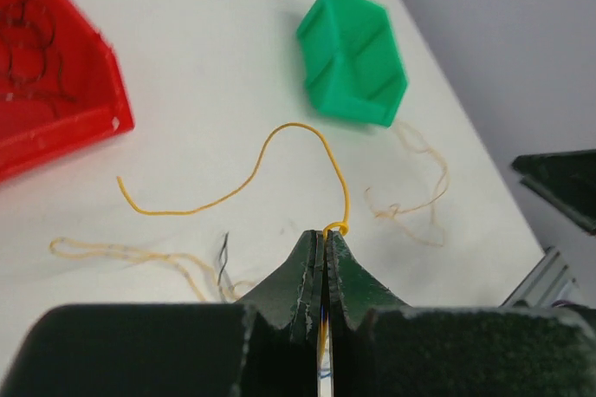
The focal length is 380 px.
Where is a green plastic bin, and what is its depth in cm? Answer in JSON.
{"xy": [356, 77], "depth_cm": 57.7}
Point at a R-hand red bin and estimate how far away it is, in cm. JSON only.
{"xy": [42, 102], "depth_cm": 31.3}
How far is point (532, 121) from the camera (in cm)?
70.9
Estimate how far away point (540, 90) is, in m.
0.686
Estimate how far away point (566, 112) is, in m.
0.664
